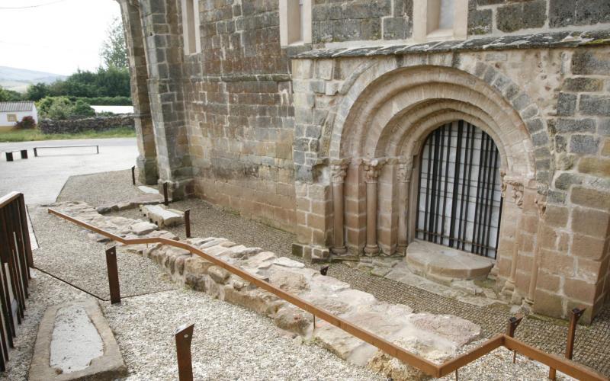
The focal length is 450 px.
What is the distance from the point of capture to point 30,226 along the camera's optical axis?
8.54 metres

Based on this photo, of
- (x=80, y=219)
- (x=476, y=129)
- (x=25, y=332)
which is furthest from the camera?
(x=80, y=219)

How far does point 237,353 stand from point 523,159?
421 cm

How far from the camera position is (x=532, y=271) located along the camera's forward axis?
18.5ft

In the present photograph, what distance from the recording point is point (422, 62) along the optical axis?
6.16m

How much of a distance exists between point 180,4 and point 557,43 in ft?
31.6

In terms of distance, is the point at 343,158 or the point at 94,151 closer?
the point at 343,158

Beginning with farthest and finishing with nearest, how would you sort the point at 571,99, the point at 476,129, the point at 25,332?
the point at 476,129
the point at 571,99
the point at 25,332

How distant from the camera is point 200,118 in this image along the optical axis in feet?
39.4

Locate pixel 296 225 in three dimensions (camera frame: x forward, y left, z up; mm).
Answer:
(9766, 188, -745)

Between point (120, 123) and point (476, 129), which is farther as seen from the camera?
point (120, 123)

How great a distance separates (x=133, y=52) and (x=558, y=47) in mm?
11931

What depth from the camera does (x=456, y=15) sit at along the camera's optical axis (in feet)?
19.3

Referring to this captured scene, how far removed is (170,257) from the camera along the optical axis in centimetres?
586

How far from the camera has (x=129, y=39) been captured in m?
13.4

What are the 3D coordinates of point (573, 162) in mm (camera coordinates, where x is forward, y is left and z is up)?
(4914, -2903, 301)

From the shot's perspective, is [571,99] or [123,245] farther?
[123,245]

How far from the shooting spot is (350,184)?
785 cm

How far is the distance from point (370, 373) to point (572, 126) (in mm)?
3448

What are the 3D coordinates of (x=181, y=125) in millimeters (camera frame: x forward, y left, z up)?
(12617, 3436, 1808)

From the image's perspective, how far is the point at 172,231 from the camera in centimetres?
1035

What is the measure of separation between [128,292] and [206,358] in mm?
1936

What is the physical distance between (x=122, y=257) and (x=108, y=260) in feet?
5.68
